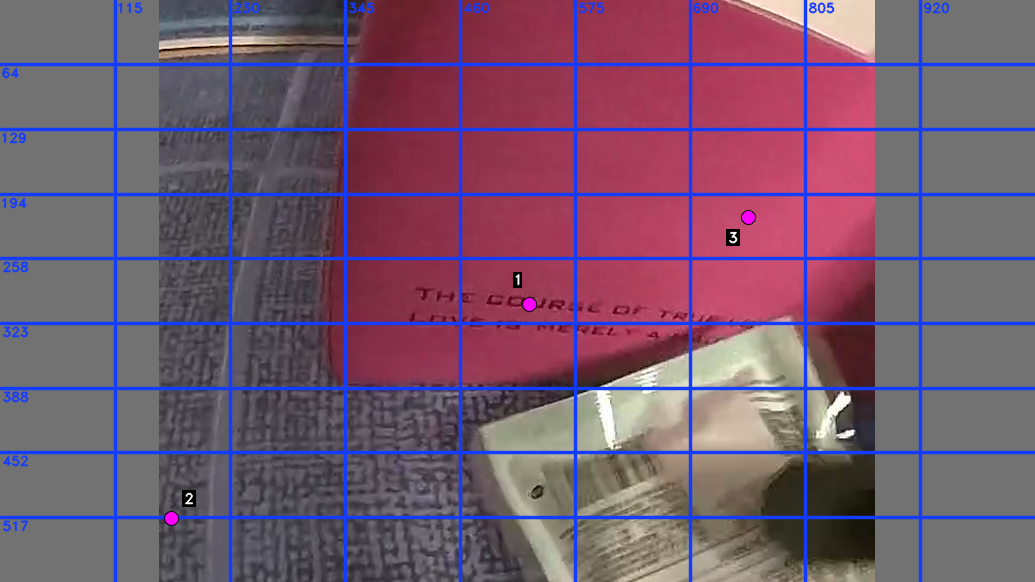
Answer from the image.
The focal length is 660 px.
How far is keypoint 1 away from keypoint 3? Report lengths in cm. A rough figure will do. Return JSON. {"result_cm": 5}
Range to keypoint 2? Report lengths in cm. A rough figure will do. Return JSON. {"result_cm": 12}
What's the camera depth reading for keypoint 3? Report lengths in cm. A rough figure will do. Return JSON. {"result_cm": 13}
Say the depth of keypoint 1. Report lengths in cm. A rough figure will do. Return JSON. {"result_cm": 14}
